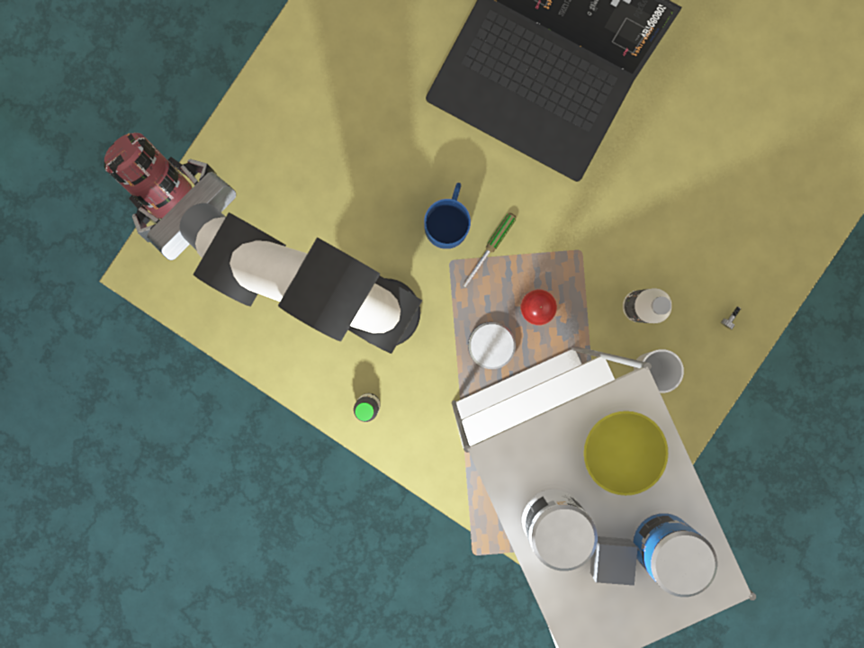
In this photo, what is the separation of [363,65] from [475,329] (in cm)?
52.5

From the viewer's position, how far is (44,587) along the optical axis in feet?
8.959

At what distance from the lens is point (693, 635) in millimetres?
2740

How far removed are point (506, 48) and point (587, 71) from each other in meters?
0.153

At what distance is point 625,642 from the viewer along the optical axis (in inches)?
49.56

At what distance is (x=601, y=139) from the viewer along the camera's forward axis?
1.883m

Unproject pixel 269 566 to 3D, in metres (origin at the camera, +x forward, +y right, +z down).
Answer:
(2.733, -0.429, 0.640)

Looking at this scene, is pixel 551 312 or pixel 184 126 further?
pixel 184 126

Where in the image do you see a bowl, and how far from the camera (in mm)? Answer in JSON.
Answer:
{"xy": [625, 453], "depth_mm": 1252}

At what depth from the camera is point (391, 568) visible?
2.734 metres

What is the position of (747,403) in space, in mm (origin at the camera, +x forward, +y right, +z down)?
(2734, 832, 210)

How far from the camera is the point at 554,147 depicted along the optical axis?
1.882m

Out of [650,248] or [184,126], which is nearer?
[650,248]

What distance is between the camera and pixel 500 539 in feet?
6.238

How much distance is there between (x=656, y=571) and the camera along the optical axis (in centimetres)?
114.8

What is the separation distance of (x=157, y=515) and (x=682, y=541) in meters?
1.890

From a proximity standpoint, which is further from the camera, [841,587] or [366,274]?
[841,587]

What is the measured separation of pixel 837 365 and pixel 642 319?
1188 millimetres
